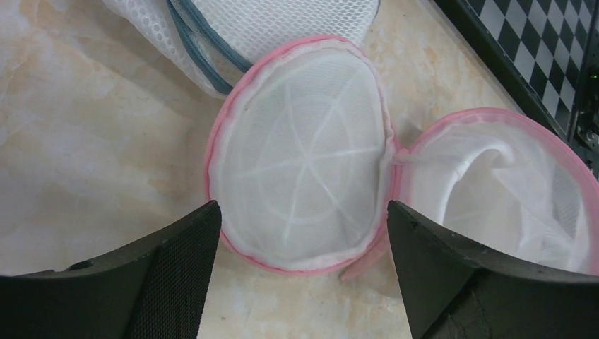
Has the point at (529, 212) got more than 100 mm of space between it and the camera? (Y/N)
Y

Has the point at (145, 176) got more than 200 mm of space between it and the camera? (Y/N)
N

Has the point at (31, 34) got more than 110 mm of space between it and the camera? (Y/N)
Y

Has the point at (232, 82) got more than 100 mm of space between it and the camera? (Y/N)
Y

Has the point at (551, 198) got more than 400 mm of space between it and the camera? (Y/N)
N

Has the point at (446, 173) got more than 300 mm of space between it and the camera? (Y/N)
N

